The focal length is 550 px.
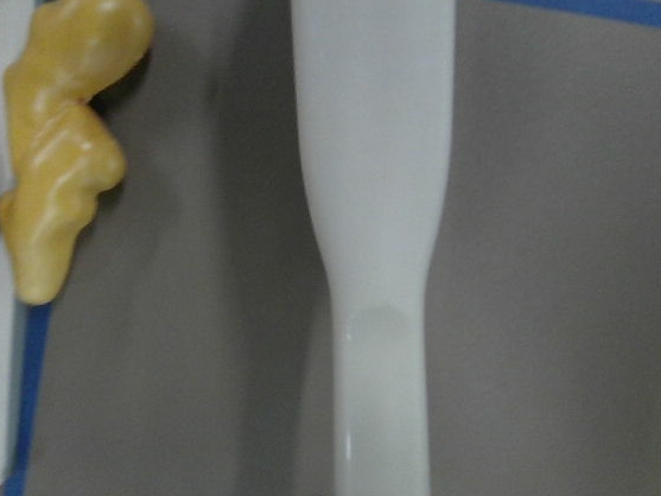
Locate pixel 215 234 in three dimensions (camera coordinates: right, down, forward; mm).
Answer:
(-50, -6, 237)

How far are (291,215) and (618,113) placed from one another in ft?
0.463

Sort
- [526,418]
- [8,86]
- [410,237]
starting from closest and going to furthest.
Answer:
[410,237] → [8,86] → [526,418]

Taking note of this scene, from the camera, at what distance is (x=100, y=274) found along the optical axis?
242 mm

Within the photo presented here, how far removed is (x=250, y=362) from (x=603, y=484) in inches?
6.49

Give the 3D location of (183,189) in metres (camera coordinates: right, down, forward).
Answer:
(-0.063, -0.025, 0.235)

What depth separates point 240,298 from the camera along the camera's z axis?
240 mm

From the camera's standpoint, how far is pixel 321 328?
24.0 centimetres

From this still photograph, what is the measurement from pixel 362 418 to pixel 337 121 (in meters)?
0.068

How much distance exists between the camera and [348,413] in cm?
12.8

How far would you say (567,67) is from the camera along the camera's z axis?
0.724ft

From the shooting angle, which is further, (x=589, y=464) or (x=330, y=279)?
(x=589, y=464)

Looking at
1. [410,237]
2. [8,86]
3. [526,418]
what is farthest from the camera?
[526,418]

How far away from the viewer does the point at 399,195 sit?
124mm

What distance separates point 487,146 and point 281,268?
101mm

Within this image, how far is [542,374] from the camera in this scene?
0.239 m

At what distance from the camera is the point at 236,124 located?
0.753 ft

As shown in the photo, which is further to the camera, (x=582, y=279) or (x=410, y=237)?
(x=582, y=279)

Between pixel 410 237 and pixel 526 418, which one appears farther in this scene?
pixel 526 418

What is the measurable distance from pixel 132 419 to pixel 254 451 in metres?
0.057

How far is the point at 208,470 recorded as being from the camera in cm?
25.2

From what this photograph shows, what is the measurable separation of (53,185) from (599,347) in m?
0.234

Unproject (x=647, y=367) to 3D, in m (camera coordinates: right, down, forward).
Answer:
(0.136, 0.051, 0.237)
